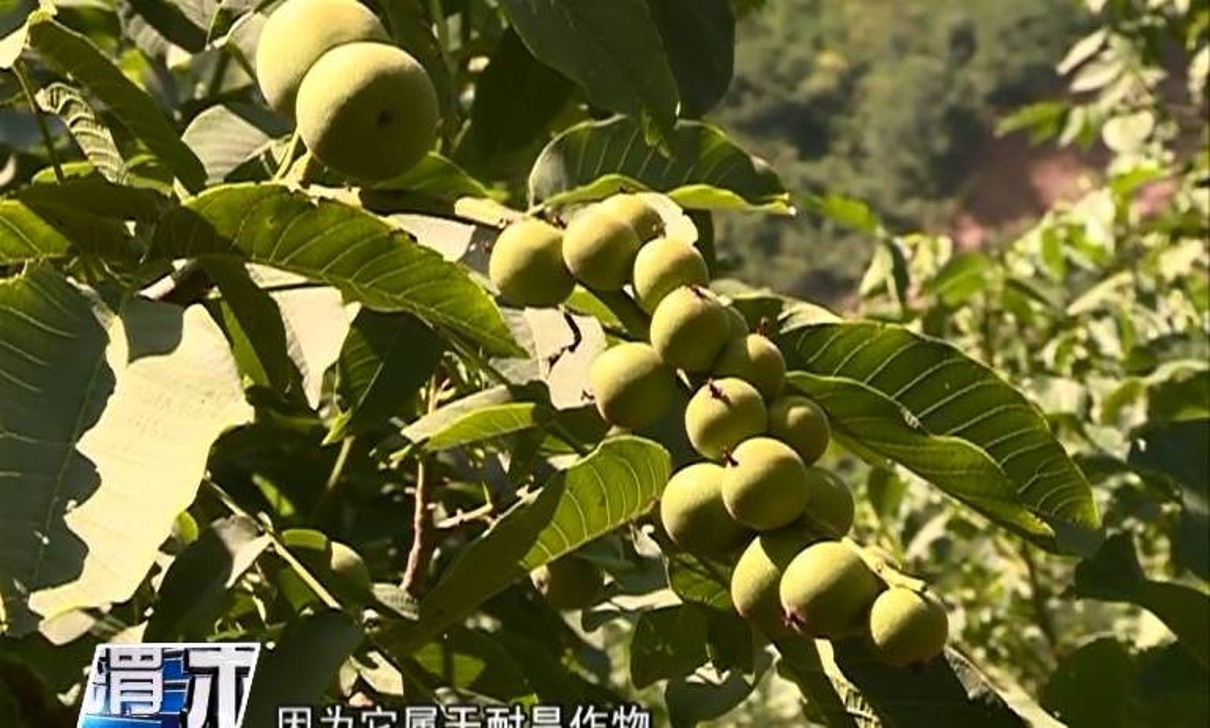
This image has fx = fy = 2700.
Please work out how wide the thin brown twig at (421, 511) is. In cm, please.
0.8cm
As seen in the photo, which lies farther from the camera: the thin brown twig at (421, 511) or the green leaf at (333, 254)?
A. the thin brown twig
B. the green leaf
A
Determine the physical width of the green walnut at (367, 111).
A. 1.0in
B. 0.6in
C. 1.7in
C
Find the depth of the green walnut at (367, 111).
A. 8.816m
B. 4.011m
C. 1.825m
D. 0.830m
D
